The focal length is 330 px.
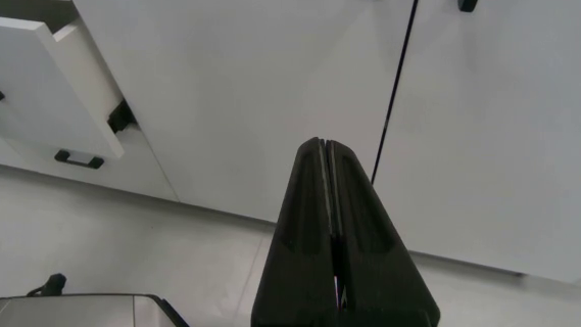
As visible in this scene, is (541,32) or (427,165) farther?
(427,165)

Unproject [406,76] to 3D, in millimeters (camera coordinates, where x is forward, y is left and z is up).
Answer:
(376, -132, 100)

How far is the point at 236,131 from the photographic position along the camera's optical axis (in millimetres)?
536

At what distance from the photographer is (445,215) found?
55.9 centimetres

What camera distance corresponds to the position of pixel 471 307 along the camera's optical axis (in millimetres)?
652

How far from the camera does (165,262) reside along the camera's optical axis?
29.16 inches

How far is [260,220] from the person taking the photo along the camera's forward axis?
784 millimetres

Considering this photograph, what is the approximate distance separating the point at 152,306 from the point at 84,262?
0.354 metres

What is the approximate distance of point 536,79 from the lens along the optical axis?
0.330 m

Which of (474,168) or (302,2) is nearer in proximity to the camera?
(302,2)

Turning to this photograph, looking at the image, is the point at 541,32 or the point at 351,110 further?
the point at 351,110

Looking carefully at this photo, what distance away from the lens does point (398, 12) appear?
32.8 centimetres

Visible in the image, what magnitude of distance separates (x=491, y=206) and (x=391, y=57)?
30.1 centimetres

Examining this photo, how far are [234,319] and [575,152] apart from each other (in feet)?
2.034

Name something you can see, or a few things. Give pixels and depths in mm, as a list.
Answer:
- grey floor (158, 243): 764 mm
- open drawer (36, 79): 466 mm

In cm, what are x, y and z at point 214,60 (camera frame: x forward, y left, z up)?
(43.3, 9.7, 13.3)

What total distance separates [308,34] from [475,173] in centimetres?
29.9

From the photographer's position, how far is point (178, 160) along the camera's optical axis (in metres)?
0.649
